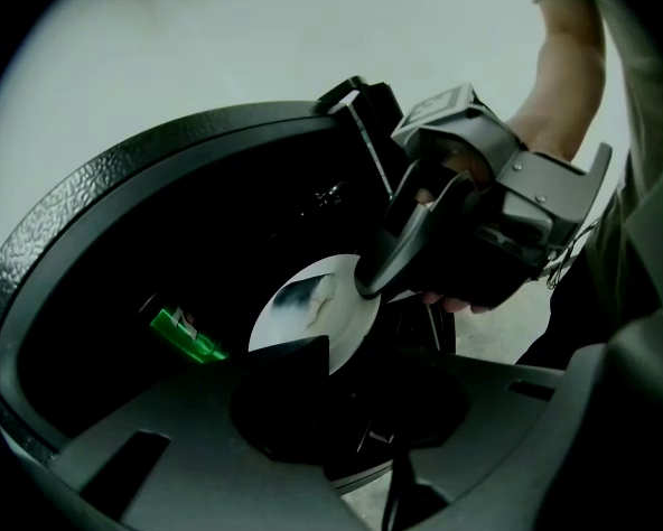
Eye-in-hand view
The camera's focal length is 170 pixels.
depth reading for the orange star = Orange star not found
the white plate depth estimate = 14.5 cm
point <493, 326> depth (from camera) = 65.6 cm
